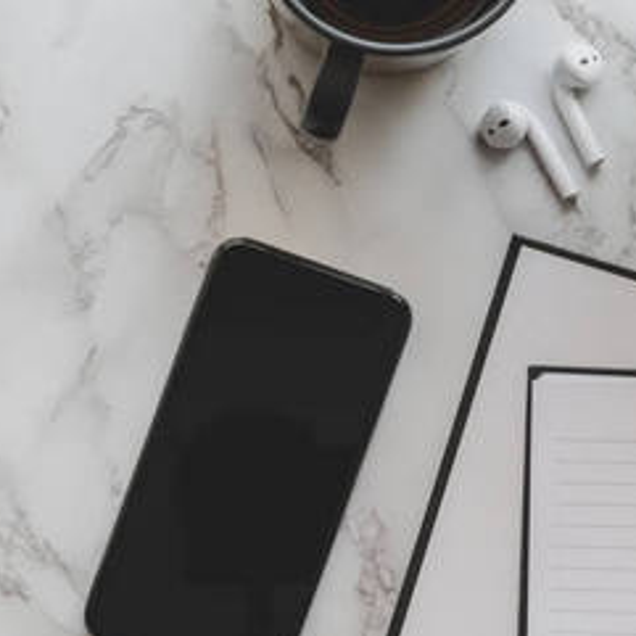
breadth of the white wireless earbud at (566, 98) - 16 mm
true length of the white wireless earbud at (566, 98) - 41 mm
